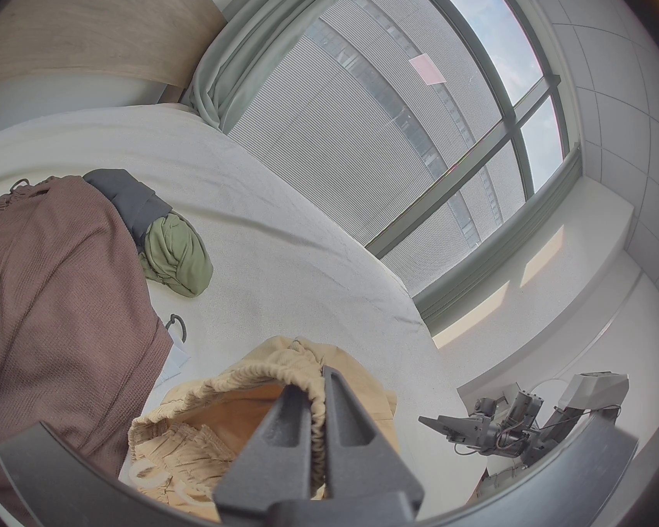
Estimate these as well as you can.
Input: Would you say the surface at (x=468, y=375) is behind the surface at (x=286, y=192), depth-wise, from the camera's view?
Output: yep
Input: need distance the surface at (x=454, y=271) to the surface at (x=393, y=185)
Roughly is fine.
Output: about 1.0 m
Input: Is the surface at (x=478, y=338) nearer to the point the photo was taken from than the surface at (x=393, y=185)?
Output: nope
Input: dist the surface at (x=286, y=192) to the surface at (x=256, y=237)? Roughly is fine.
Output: about 0.6 m
